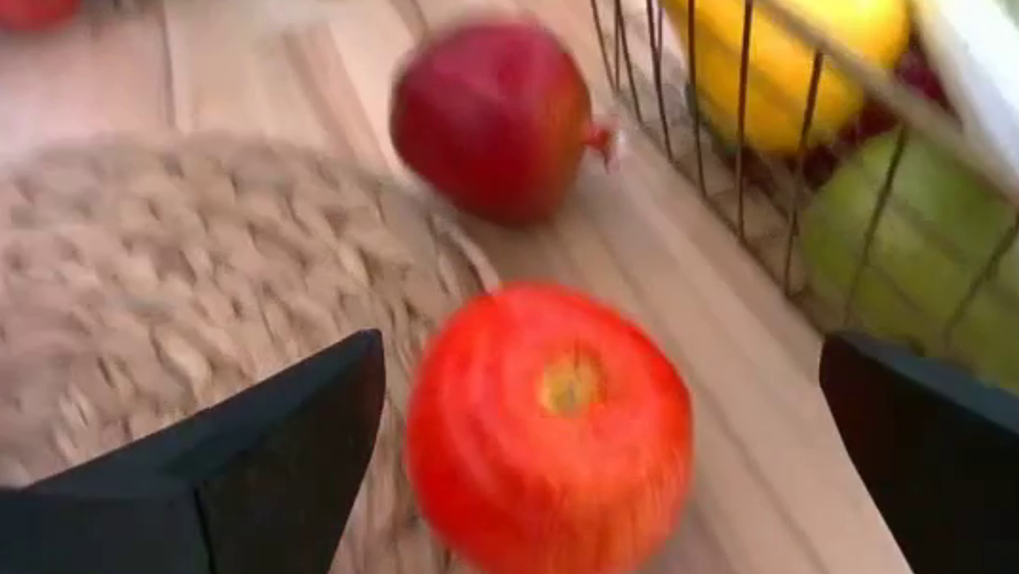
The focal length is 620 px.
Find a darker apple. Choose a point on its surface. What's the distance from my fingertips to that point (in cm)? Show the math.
Where the fingertips would meet: at (615, 350), depth ≈ 10.9 cm
Darker apple: at (493, 114), depth ≈ 21.8 cm
Forward = object depth − fingertip depth = 21.8 − 10.9 = 10.9 cm
Right of the fingertips ≈ -3.3 cm
Down from the fingertips ≈ -6.5 cm
Straight-line distance = √(forward² + right² + down²) = √(10.9² + (-3.3)² + (-6.5)²) = 13.1 cm
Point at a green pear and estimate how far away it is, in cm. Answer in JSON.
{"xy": [911, 263], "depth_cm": 18.0}
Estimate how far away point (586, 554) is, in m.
0.13
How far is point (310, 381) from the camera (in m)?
0.08
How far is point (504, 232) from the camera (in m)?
0.27
